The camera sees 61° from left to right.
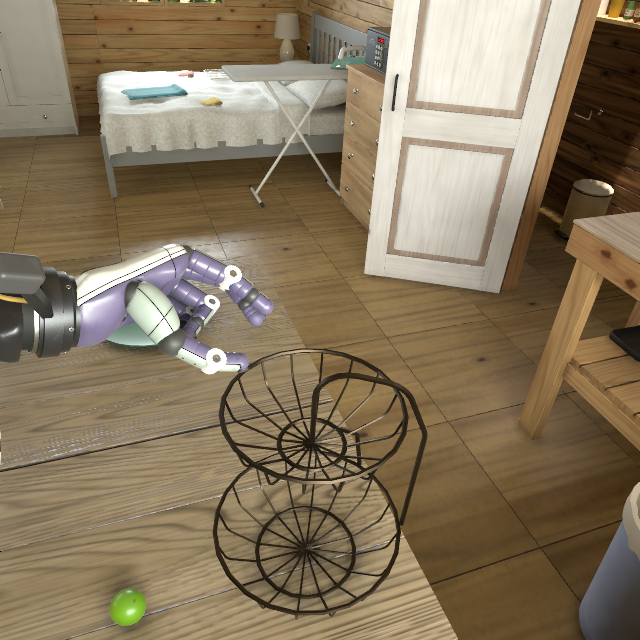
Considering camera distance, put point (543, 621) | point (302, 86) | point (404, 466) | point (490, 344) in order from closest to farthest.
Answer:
point (543, 621) → point (404, 466) → point (490, 344) → point (302, 86)

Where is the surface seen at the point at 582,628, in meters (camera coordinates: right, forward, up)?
(0.760, 1.585, -0.893)

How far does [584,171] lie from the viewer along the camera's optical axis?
3.83 m

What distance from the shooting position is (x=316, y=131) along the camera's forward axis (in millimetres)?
4228

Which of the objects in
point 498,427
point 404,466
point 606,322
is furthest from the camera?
point 606,322

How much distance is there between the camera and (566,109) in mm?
2588

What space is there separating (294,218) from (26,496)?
314.7cm

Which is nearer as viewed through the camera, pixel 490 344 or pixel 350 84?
pixel 490 344

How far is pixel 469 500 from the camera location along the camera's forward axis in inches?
76.89

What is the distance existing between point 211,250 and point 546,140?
1960 millimetres

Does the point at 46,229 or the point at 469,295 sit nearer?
the point at 469,295

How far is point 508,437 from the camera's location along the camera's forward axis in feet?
7.26

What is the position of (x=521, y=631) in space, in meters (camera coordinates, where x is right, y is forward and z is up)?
(0.584, 1.588, -0.903)

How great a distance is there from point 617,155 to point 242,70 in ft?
8.20

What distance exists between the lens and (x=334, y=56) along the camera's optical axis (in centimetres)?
490.3

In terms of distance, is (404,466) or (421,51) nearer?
(404,466)

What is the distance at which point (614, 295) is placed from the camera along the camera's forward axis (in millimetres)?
3172

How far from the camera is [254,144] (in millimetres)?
4090

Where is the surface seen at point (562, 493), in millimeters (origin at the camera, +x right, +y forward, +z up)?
(885, 1998, -633)

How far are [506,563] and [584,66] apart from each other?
11.055ft

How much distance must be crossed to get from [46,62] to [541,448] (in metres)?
4.90

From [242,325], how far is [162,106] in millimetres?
3276

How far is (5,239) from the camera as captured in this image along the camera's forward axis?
3.37 m
